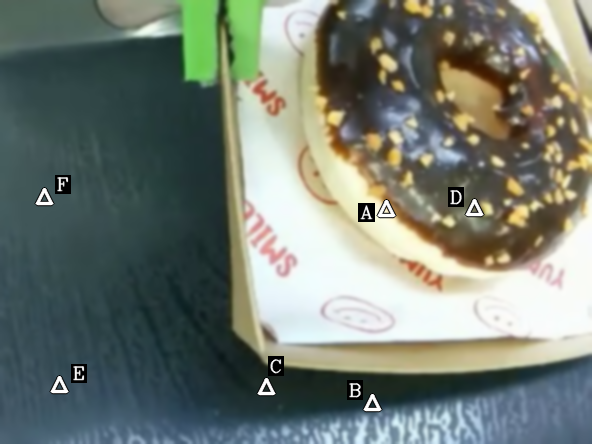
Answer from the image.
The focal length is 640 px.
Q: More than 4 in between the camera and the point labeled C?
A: Yes
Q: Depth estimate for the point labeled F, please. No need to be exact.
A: Roughly 8 in
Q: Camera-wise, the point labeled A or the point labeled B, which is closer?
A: The point labeled A
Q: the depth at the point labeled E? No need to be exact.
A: Roughly 7 in
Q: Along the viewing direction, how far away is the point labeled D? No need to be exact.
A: Roughly 6 in
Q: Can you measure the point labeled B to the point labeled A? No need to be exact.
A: Roughly 3 in
